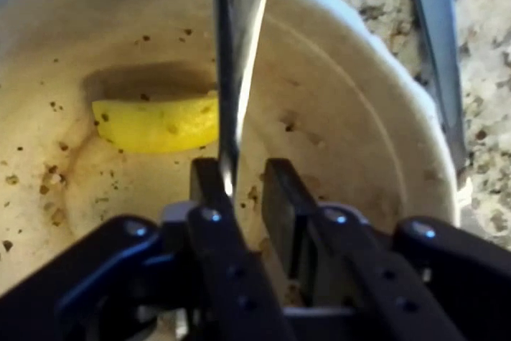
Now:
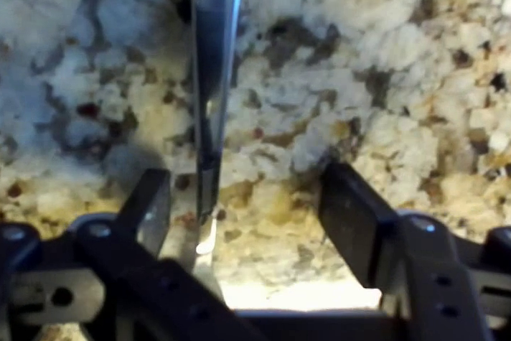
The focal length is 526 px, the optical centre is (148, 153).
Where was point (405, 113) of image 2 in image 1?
out of view
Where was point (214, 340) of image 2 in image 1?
on the gripper
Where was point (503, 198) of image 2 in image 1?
out of view
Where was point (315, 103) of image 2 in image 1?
out of view
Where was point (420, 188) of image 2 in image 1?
out of view
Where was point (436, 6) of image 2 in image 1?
out of view
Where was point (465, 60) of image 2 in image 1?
out of view
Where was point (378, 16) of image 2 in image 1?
out of view
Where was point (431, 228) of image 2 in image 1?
on the gripper
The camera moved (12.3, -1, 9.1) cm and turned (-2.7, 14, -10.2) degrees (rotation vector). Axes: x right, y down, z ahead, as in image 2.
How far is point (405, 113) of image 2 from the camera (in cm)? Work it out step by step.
Match in image 1: out of view, so can't triangulate
Estimated depth ≈ 16.5 cm
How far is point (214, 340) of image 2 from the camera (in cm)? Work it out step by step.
Match in image 1: it moves with the camera, so can't triangulate
Estimated depth ≈ 7.9 cm
